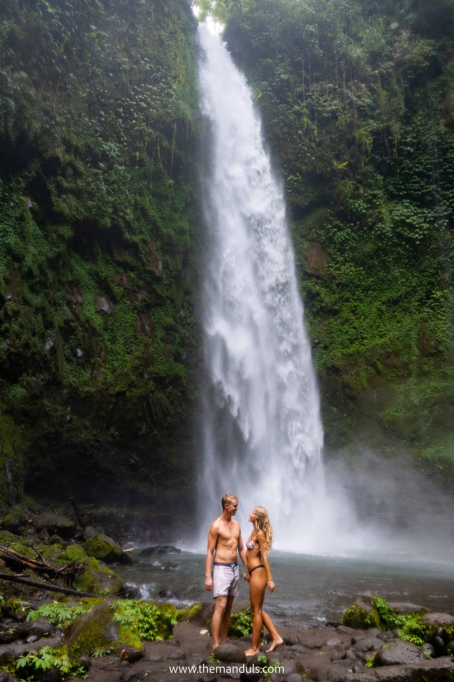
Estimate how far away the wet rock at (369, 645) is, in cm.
383.2
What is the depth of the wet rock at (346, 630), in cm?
450.8
